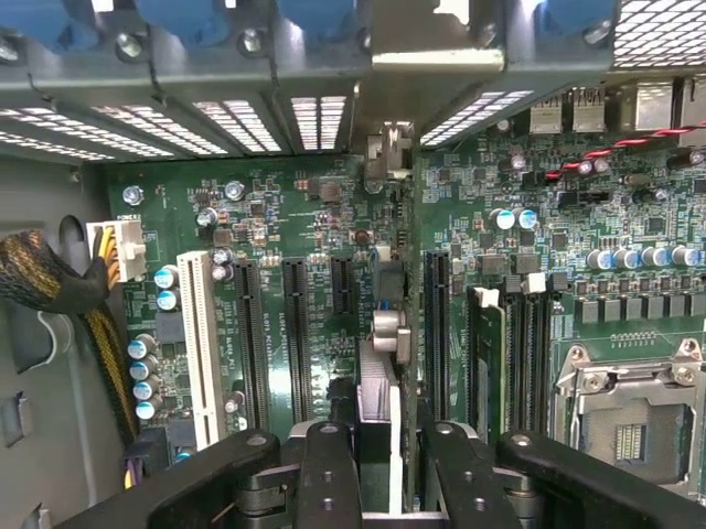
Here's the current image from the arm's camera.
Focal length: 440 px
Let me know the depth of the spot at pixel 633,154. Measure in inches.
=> 7.5 inches
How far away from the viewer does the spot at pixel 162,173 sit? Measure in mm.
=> 179 millimeters
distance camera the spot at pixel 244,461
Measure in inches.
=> 3.7 inches
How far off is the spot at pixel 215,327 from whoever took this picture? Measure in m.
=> 0.187 meters
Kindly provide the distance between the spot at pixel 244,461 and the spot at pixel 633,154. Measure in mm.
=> 200 millimeters
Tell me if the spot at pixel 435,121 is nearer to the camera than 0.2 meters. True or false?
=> True
